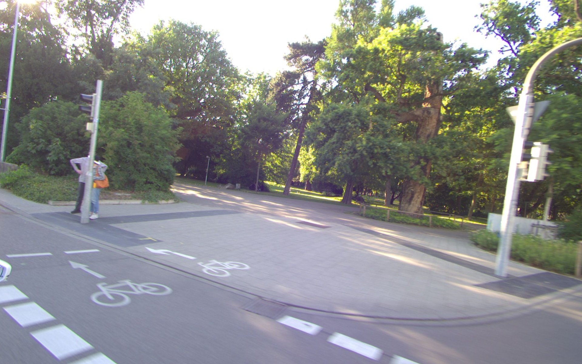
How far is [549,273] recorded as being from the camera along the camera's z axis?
26.6 ft

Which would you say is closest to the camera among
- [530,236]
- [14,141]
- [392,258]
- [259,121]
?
[392,258]

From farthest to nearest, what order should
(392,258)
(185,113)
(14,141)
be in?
(185,113)
(14,141)
(392,258)

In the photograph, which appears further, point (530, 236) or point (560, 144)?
point (530, 236)

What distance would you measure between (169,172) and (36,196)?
525 centimetres

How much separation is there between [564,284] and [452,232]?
1000cm

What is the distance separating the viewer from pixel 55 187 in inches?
394

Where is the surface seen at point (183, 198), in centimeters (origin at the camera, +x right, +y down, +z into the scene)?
(-570, 86, 1602)

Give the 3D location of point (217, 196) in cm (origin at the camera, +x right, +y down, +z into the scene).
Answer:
(-513, 97, 2082)

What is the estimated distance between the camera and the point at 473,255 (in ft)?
31.0

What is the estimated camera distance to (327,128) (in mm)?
19190

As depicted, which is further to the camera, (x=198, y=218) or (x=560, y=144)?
(x=560, y=144)

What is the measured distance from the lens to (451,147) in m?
18.5

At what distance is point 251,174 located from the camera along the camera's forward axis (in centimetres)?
4242

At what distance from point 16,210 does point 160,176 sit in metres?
6.09

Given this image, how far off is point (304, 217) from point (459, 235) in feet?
28.5

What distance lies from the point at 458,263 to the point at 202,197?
14.5m

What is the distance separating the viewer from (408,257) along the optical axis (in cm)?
789

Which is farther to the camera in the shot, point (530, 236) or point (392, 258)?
point (530, 236)

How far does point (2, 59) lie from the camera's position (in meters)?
15.5

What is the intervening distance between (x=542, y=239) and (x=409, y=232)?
15.7 feet

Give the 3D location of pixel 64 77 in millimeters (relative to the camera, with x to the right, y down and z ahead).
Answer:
(-11912, -5285, 16025)

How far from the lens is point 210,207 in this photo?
1334 cm
